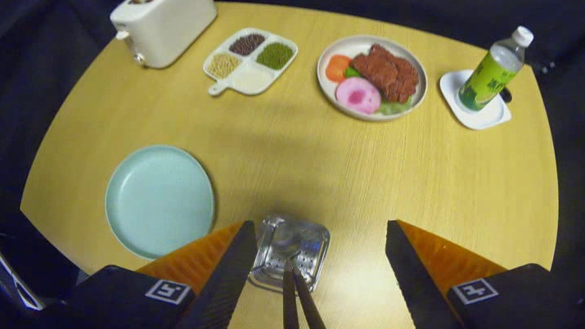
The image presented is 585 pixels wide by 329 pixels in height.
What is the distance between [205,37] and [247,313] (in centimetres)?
63.0

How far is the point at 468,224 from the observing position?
32.5 cm

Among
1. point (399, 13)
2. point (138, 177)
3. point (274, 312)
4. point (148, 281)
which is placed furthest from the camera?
point (399, 13)

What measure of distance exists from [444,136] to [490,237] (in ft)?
0.68

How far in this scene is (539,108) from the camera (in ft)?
1.22

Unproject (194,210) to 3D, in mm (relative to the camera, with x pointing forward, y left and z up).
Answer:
(376, 146, -82)

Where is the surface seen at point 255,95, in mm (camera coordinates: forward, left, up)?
(454, 67, 137)

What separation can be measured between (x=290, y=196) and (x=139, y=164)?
26.5 cm

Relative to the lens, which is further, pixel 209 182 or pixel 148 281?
pixel 209 182

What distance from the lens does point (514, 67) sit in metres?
0.25

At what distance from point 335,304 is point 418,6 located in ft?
2.27

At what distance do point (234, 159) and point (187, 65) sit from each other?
28.5cm

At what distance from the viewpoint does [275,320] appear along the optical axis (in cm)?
31.1

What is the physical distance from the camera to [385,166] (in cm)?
37.8

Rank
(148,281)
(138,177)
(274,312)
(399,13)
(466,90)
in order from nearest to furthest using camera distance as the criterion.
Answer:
(148,281) → (274,312) → (466,90) → (138,177) → (399,13)

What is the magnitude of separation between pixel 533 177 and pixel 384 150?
290mm

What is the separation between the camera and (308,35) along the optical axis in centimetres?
50.9

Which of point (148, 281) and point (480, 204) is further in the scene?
point (480, 204)

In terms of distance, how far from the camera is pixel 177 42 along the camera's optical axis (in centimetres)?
47.9

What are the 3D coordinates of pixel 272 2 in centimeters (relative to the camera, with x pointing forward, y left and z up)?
(57.2, 6.6, 47.3)

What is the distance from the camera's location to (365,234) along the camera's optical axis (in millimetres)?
344

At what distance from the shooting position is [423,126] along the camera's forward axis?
393 millimetres

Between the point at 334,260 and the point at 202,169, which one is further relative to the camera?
the point at 202,169
